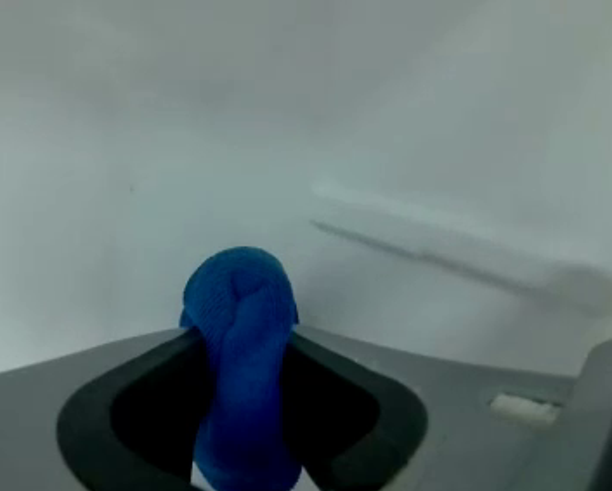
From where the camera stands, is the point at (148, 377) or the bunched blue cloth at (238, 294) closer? the point at (148, 377)
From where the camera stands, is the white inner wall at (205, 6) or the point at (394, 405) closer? the point at (394, 405)
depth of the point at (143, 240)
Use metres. approx. 0.106 m
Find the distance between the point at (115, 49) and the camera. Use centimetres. approx. 7.2 cm
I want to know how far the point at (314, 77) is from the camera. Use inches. approx. 4.7 in
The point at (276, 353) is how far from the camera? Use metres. approx. 0.095 m
